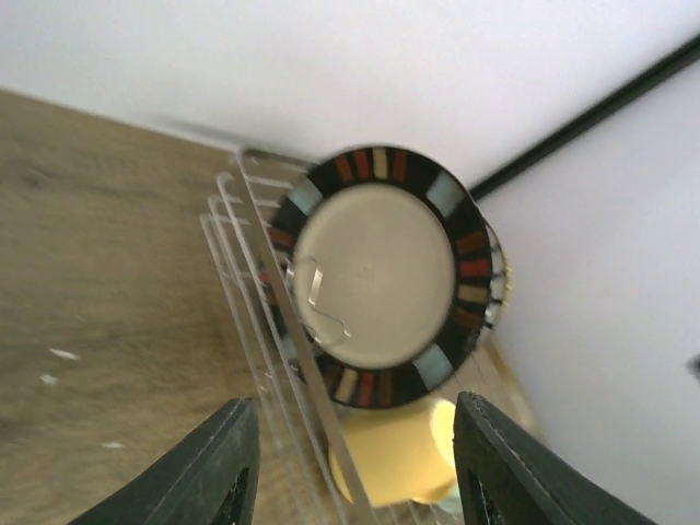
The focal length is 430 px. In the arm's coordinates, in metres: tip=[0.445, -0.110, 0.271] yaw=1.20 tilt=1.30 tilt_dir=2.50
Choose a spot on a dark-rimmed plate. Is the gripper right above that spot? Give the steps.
Dark-rimmed plate: pixel (377, 273)
Going straight down, the gripper lands: below the picture
Offset right in the picture: about 0.140 m
Offset up in the picture: about 0.210 m
Picture right, in the arm's axes = (cos(yaw), sin(yaw)) = (cos(1.20), sin(1.20)) = (0.362, 0.932)
Picture up, in the arm's axes = (-sin(yaw), cos(yaw)) = (-0.932, 0.362)
Move = offset right * picture right + offset up * picture up = 0.140 * (0.362, 0.932) + 0.210 * (-0.932, 0.362) = (-0.145, 0.207) m
Target = tip + move = (0.445, -0.110) + (-0.145, 0.207) = (0.300, 0.097) m
Distance to move = sqrt((-0.145)^2 + 0.207^2) = 0.253 m
Lined up (within 0.02 m)? 0.253 >= 0.02, so no
